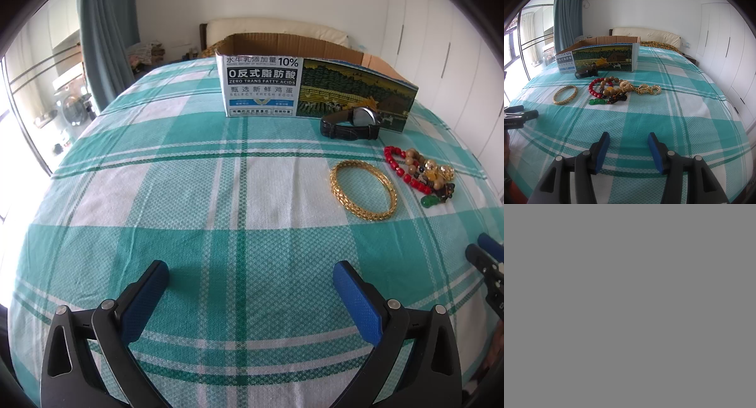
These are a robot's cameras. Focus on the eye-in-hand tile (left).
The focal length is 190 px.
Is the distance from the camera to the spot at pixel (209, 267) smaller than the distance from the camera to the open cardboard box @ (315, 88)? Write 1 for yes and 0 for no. 1
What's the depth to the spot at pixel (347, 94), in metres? About 0.187 m
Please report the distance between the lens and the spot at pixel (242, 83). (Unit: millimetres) About 185 mm
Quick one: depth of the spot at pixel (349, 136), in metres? About 0.180 m
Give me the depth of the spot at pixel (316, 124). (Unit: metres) About 0.213 m
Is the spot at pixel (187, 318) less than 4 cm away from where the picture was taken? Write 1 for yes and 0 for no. 0
